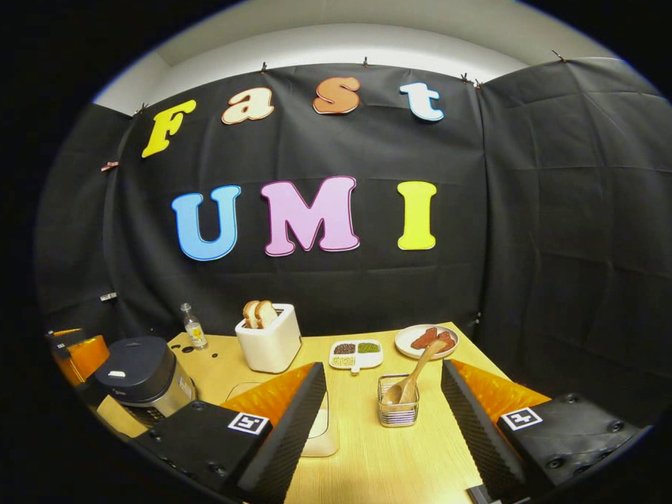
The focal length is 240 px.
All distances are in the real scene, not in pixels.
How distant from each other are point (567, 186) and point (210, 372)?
148.7cm

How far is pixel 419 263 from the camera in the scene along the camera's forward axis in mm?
932

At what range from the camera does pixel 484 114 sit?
894 mm

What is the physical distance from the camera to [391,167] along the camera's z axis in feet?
2.938

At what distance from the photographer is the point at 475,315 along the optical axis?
978 mm

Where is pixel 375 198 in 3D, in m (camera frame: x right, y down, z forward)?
(0.149, -0.240, 0.898)

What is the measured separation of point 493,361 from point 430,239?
0.755 meters

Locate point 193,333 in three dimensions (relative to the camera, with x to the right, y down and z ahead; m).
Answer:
(-0.525, 0.309, 0.688)

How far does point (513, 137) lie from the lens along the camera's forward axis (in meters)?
0.763

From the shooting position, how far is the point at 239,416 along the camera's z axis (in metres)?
0.066

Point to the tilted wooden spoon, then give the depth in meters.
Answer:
(414, 372), 0.375 meters

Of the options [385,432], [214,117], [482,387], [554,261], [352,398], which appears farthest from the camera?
[214,117]

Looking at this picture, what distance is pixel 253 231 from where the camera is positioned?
0.864 m

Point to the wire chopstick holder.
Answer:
(398, 411)

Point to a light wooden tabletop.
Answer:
(379,468)

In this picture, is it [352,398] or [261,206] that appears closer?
[352,398]

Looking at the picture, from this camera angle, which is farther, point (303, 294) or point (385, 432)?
point (303, 294)

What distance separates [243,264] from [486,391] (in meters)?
0.903

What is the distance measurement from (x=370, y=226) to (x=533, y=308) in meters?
0.793

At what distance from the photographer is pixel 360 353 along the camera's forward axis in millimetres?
640
